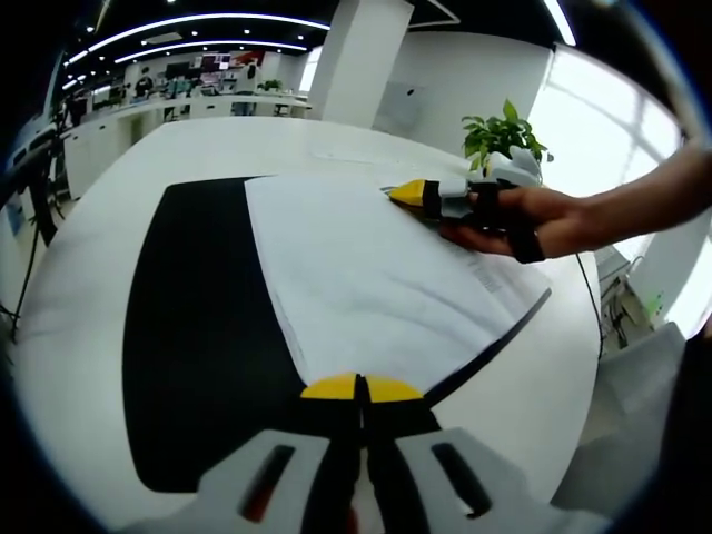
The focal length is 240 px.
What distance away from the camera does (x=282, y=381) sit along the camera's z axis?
0.111 m

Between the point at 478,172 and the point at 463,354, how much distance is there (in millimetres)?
931

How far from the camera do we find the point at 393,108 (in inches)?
113.99

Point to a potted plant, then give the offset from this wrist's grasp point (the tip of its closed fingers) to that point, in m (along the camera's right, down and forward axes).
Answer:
[503, 127], offset (0.542, -0.587, 0.530)

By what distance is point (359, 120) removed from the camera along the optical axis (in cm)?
259.8

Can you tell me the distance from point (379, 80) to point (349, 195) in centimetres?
297.8

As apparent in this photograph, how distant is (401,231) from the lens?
0.827 feet

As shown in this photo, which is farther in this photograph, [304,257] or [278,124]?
[278,124]

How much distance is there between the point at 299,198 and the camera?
260 millimetres

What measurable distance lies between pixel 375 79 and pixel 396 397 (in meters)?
3.181

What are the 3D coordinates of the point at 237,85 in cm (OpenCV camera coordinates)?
(-209.9, -314.8, 272.0)

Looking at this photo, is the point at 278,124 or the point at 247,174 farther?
the point at 278,124

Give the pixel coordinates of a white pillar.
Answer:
(356, 57)

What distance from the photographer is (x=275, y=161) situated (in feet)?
1.145

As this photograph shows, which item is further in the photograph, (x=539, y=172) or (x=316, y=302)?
(x=539, y=172)

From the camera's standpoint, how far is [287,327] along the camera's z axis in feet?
0.445

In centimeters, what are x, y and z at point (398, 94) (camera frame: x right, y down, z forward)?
(58.6, -255.2, 273.6)

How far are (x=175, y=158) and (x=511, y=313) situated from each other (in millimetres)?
546

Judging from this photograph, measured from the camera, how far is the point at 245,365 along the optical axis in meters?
0.110
